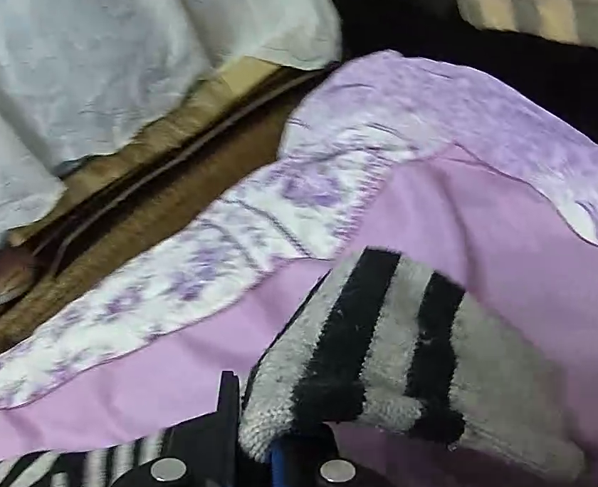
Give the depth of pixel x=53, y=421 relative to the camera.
10.6 inches.
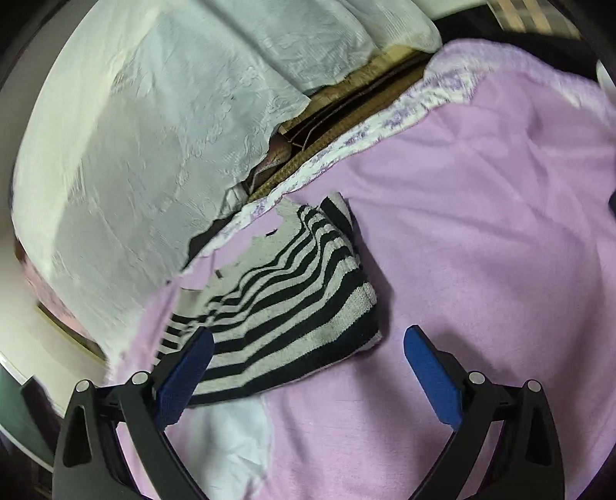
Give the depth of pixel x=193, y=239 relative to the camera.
27.6 inches.
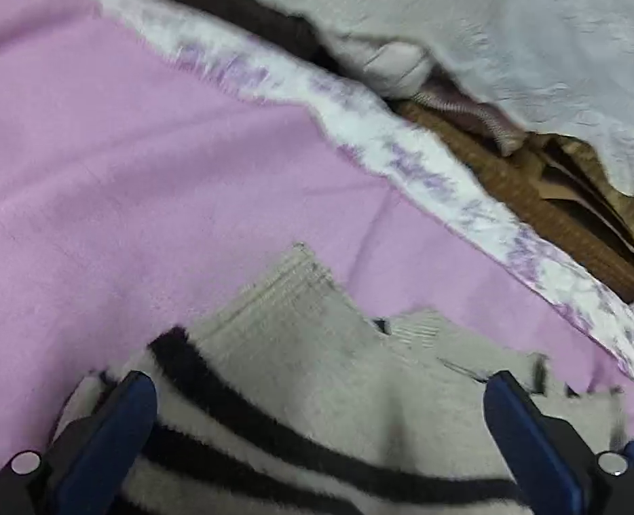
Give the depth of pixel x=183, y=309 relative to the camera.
5.9 inches.
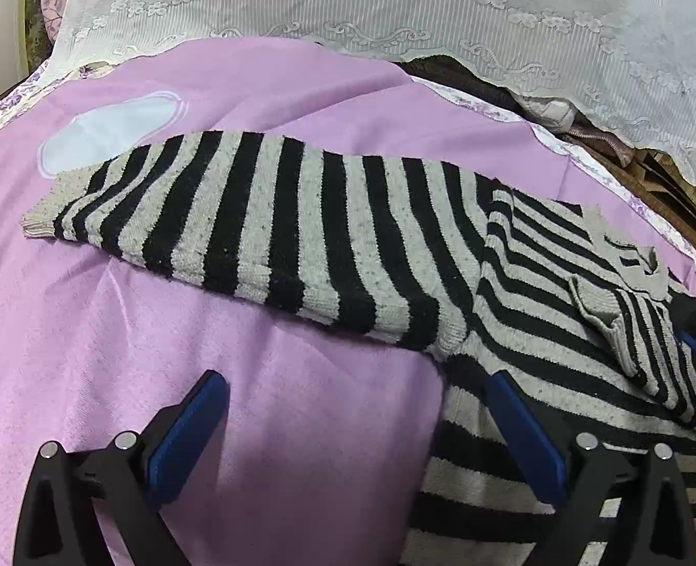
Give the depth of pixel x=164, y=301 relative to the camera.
4.8 inches.
